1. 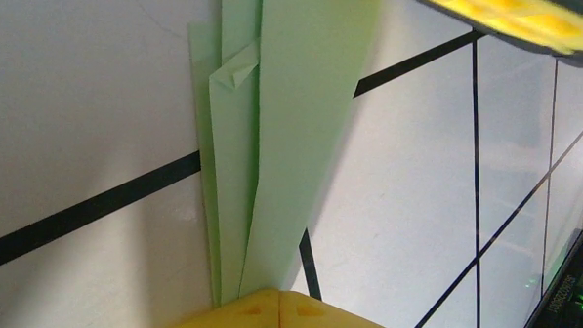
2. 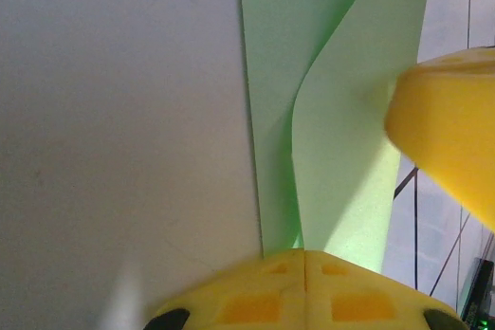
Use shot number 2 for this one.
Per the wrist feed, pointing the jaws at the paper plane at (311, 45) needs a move up.
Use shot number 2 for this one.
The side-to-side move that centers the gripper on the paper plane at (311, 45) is 0.3 cm right.
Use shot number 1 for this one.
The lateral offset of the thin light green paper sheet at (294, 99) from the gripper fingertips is 0.4 cm right.
